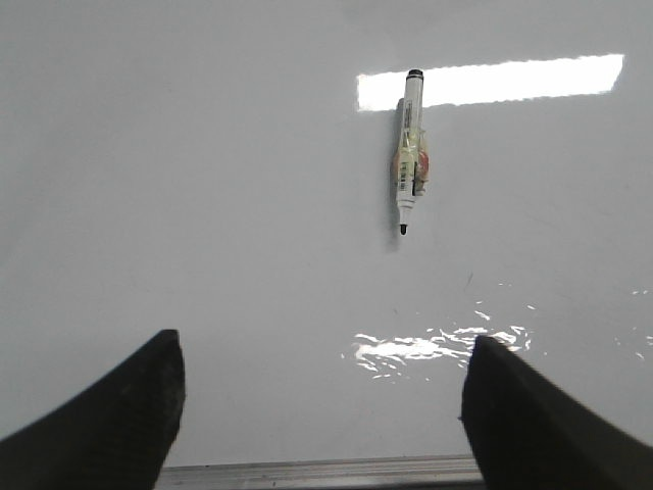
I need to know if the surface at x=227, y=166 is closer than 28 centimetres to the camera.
No.
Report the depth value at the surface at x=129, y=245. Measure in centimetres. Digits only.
40.5
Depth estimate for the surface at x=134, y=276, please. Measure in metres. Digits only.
0.399
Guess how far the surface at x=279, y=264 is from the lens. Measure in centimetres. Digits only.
40.3
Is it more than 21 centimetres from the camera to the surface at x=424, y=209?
Yes.
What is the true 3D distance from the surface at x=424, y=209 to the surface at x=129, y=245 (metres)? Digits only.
0.242
